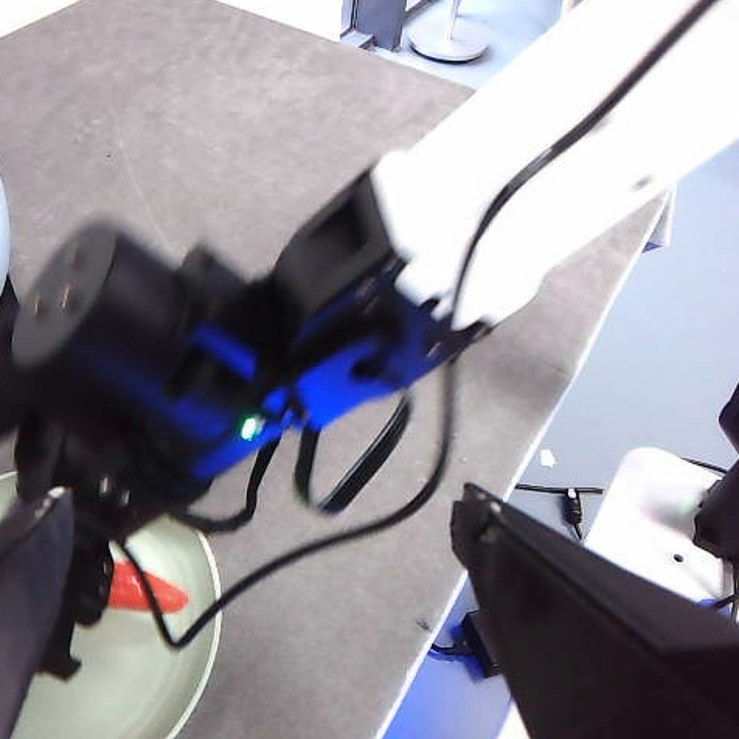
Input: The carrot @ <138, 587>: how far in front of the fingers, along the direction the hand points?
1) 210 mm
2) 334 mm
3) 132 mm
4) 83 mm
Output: 1
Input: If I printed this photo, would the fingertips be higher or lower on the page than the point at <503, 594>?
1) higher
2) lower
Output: 1
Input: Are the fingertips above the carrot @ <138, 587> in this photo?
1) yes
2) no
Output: 1
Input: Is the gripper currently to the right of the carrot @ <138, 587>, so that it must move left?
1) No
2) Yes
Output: 2
